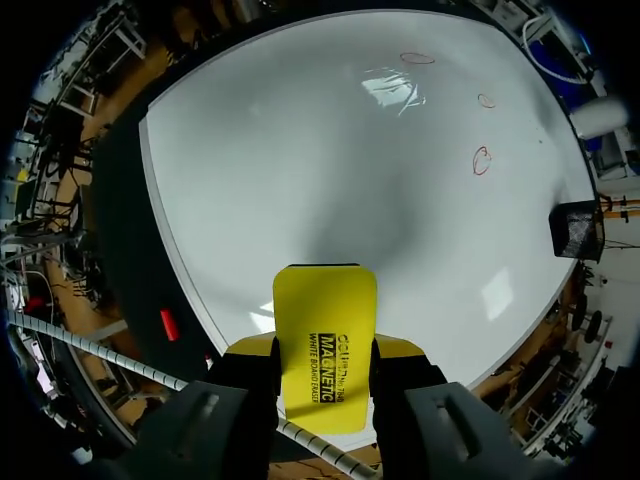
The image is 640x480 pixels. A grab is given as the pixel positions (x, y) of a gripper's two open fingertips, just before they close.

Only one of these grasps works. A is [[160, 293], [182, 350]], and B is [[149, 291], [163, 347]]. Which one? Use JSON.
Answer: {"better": "A", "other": "misses"}

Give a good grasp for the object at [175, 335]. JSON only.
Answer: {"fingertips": [[161, 291], [182, 352]]}

